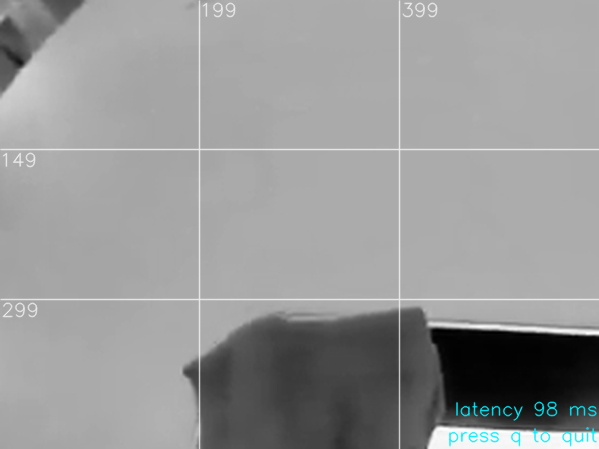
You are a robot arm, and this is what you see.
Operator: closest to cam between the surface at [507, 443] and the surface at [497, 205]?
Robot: the surface at [507, 443]
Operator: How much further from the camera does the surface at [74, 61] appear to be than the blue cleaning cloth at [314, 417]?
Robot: 17.6 inches
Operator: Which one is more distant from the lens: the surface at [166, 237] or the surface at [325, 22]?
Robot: the surface at [325, 22]
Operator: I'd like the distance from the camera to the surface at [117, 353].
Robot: 7.8 inches
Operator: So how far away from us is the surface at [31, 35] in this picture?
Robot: 120.8 inches
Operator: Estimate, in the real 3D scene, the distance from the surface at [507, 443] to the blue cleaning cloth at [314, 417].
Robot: 2.4 inches
